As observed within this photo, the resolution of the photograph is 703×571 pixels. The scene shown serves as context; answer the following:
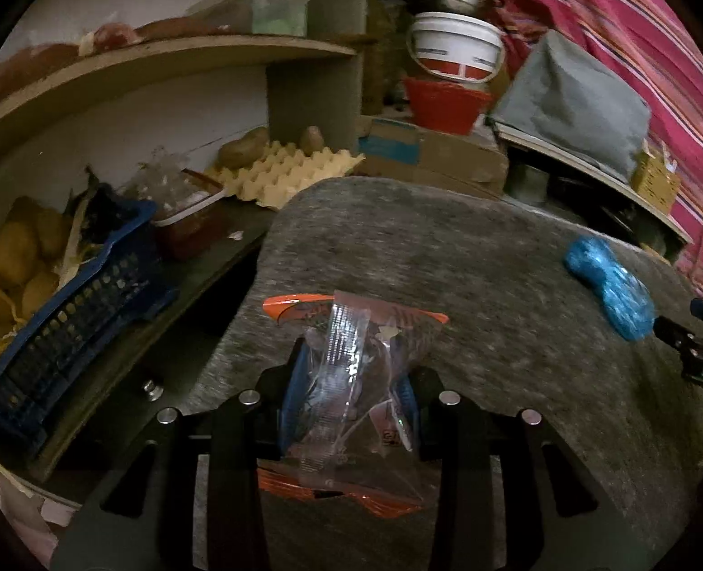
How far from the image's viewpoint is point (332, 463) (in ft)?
0.254

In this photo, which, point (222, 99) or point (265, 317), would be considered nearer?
point (265, 317)

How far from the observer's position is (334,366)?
0.317ft

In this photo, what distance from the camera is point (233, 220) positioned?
1.465 feet

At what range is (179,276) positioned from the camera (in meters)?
0.342

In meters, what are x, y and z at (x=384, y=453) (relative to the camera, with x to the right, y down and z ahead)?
(0.011, 0.056, 0.080)

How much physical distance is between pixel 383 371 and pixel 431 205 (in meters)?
0.240

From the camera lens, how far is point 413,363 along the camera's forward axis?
0.099 metres

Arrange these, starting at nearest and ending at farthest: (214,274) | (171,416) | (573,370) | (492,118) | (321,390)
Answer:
1. (171,416)
2. (321,390)
3. (573,370)
4. (214,274)
5. (492,118)

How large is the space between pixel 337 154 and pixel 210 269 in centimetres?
41.7

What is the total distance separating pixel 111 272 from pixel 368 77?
748mm

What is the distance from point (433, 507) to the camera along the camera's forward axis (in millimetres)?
100

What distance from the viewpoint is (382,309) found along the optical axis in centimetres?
11.0

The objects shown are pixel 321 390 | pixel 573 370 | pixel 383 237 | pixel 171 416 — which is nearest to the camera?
pixel 171 416

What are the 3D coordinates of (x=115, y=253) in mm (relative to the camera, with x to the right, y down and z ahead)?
(-242, -30, 210)

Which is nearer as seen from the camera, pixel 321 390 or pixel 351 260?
pixel 321 390

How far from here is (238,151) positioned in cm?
50.0

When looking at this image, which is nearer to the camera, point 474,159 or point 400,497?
point 400,497

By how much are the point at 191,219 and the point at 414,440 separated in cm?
38.1

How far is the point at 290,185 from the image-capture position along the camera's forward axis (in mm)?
488

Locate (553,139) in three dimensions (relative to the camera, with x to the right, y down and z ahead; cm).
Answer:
(61.7, -43.8, 59.4)

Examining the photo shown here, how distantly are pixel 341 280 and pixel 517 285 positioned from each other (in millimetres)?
155

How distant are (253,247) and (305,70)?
0.479m
